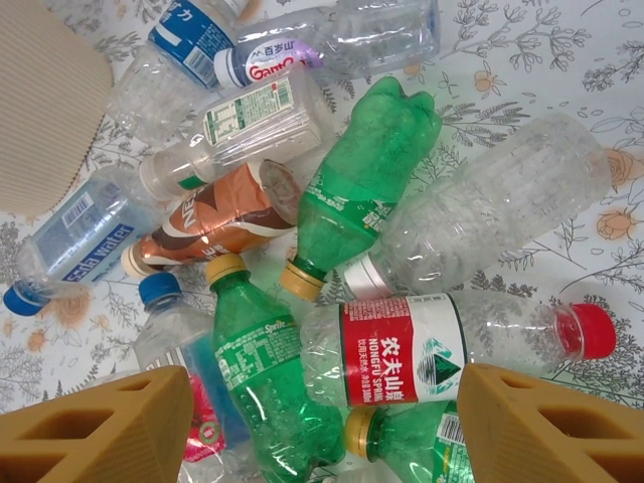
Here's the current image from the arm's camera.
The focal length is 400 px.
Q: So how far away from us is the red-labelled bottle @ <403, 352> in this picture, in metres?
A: 0.211 m
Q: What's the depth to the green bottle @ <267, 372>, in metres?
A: 0.247 m
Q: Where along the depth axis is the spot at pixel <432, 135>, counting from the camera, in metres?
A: 0.267 m
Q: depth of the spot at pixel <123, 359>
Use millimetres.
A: 353 mm
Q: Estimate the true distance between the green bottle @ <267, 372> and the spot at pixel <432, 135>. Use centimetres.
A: 18.9 cm
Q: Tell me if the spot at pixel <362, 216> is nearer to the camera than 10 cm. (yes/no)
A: No
